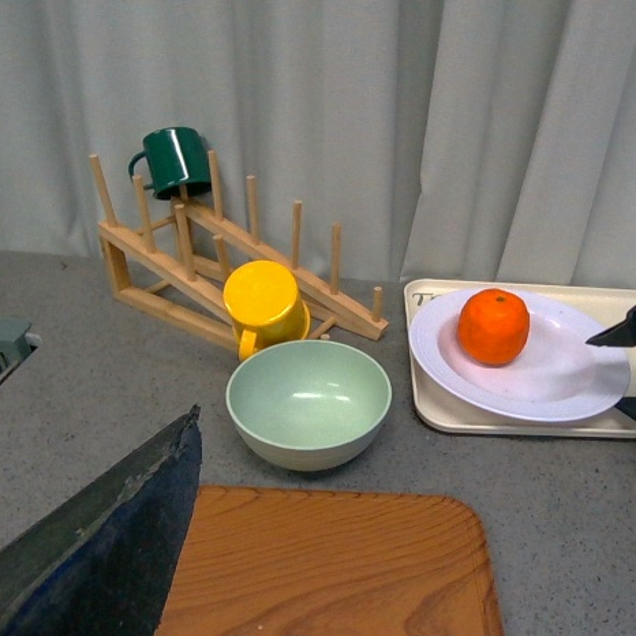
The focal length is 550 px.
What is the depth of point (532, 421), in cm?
51.8
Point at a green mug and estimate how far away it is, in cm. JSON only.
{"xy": [176, 156], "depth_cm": 65.3}
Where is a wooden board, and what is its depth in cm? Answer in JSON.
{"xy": [335, 575], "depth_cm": 37.5}
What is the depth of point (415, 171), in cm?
67.5
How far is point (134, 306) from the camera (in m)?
0.67
